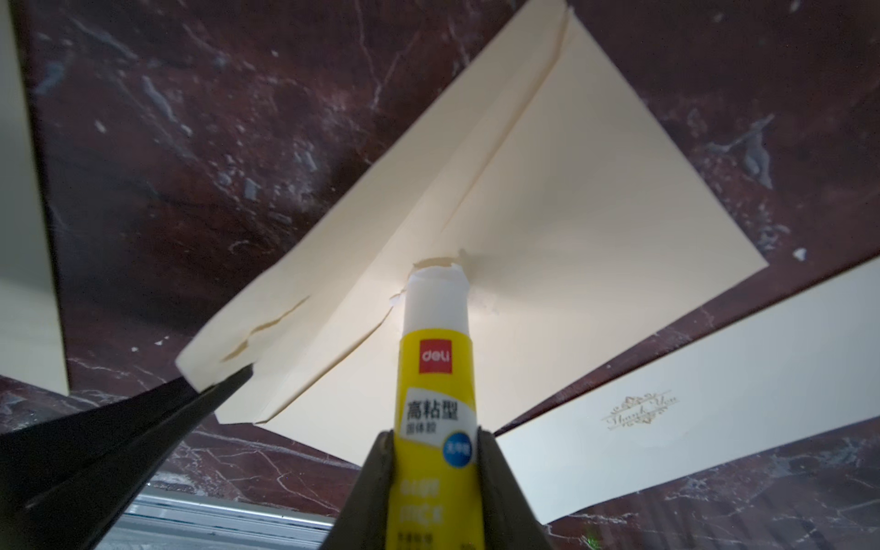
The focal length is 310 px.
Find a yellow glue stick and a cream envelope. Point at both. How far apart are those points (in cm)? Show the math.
Yellow glue stick: pixel (435, 503), depth ≈ 7.2 cm
Cream envelope: pixel (780, 379), depth ≈ 14.3 cm
Offset in the image plane ≈ 16.0 cm
Depth offset = 14.3 - 7.2 = 7.1 cm
Distance = sqrt(offset in the image plane^2 + depth offset^2) = sqrt(16.0^2 + 7.1^2) = 17.5 cm
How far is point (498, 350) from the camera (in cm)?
13.9
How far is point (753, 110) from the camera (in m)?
0.086
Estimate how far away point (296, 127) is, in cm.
9.2
